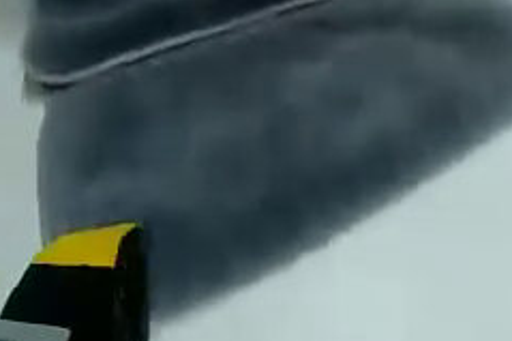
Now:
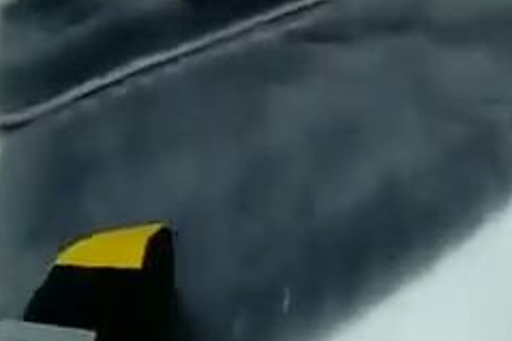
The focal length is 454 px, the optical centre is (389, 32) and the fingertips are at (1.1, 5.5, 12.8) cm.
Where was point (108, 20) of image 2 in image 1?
[141, 3]
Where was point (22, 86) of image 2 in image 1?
[65, 53]
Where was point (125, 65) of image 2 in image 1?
[161, 40]
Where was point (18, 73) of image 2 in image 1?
[59, 42]
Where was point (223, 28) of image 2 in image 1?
[246, 16]
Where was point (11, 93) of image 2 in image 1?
[55, 57]
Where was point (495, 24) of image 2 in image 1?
[464, 25]
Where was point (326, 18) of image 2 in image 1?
[328, 13]
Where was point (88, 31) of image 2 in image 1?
[123, 10]
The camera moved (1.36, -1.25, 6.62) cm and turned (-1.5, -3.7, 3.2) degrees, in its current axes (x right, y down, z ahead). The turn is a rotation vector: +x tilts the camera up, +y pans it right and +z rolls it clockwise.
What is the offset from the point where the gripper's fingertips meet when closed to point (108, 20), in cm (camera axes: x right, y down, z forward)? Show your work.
Match in image 1: (141, 3)
Lens distortion: too large to triangulate
Estimated depth ~ 24.3 cm
Right of the camera ~ -17.5 cm
Down from the camera ~ -0.8 cm
From the fingertips = (right, down, depth) - fingertips = (-17.5, -0.8, 24.3) - (1.1, 5.5, 12.8) = (-18.6, -6.3, 11.5) cm
Between the fingers? no
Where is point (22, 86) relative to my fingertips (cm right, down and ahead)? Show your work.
Match in image 1: (65, 53)
Lens distortion: too large to triangulate
Estimated depth ~ 20.2 cm
Right of the camera ~ -21.7 cm
Down from the camera ~ 3.2 cm
From the fingertips = (right, down, depth) - fingertips = (-21.7, 3.2, 20.2) - (1.1, 5.5, 12.8) = (-22.8, -2.3, 7.4) cm
Between the fingers? no
